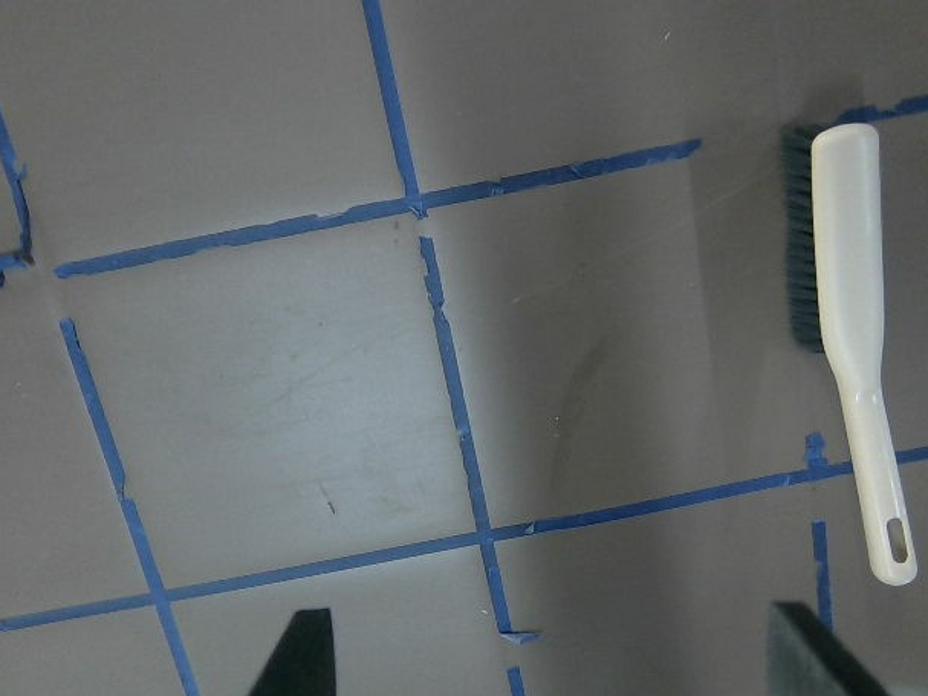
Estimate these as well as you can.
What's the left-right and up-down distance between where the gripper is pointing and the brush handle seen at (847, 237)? Right: 19.8 centimeters / up: 10.7 centimeters.
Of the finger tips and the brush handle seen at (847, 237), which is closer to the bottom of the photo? The finger tips.
